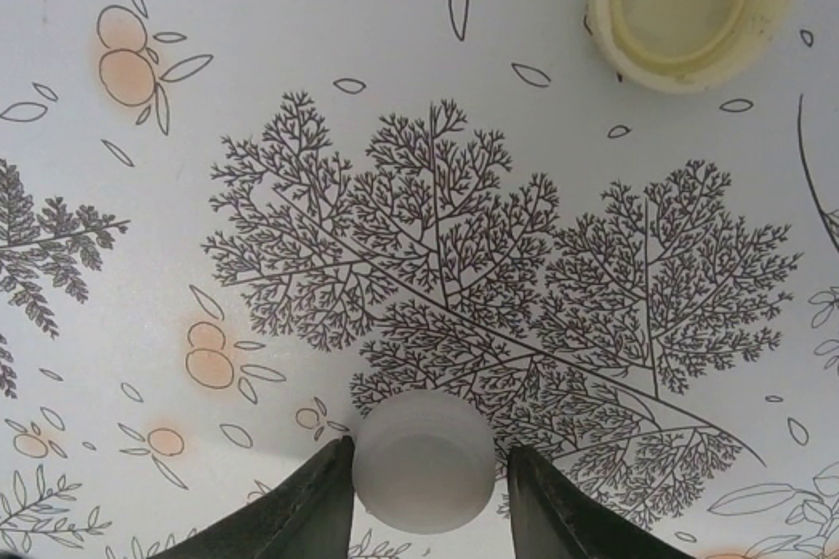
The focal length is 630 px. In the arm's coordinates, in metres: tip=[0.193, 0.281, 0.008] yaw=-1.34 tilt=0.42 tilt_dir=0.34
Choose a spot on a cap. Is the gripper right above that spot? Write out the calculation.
Cap: at (423, 457)
Going straight down, the gripper lands at: (429, 454)
Offset right in the image: about 0.000 m
Offset up in the image: about 0.008 m
Image right, in the arm's axes = (cos(yaw), sin(yaw)) = (cos(-1.34), sin(-1.34)) = (0.229, -0.973)
Image up, in the arm's axes = (-sin(yaw), cos(yaw)) = (0.973, 0.229)
Move = offset right * image right + offset up * image up = 0.000 * (0.229, -0.973) + 0.008 * (0.973, 0.229) = (0.008, 0.002) m
Target = tip + move = (0.193, 0.281) + (0.008, 0.002) = (0.201, 0.283) m
Distance to move = sqrt(0.008^2 + 0.002^2) = 0.008 m
Lined up (within 0.02 m)? 0.008 < 0.02, so yes
